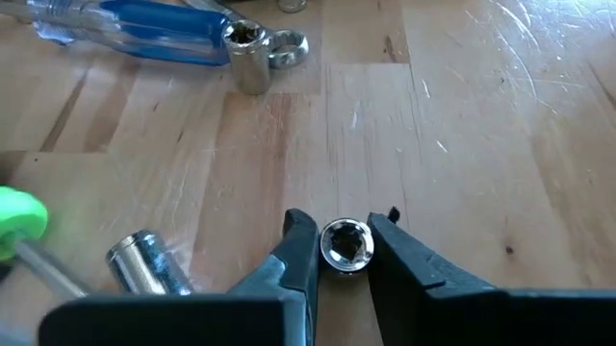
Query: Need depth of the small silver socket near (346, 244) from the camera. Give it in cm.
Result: about 9.3cm
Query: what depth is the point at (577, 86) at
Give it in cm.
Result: about 14.3cm
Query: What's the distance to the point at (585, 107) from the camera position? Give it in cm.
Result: about 13.7cm
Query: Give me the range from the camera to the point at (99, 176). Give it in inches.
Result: about 4.7in
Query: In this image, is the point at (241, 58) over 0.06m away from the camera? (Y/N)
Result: Y
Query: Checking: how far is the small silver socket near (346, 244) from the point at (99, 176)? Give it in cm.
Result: about 9.9cm
